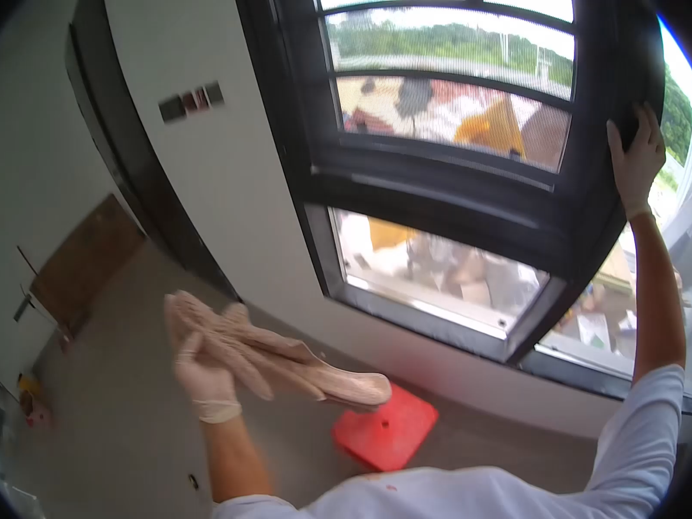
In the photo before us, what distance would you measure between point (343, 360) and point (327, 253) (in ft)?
2.23

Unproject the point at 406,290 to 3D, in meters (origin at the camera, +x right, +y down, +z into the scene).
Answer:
(0.208, 0.108, 0.900)

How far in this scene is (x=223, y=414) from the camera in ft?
0.88

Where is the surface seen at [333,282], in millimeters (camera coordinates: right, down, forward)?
(-42, 81, 917)

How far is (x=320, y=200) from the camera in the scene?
625 millimetres

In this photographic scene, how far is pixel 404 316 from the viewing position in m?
0.83

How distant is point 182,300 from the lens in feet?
0.91

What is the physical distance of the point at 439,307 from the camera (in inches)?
32.69

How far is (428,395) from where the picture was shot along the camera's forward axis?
3.539ft

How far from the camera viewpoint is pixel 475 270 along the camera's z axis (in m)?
1.11

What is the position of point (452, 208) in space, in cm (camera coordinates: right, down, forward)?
(21.7, -10.4, 50.3)

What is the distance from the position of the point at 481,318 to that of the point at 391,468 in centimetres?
56.7

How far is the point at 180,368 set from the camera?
0.26 m

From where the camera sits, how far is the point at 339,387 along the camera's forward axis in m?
0.58

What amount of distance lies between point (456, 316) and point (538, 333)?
0.29 meters
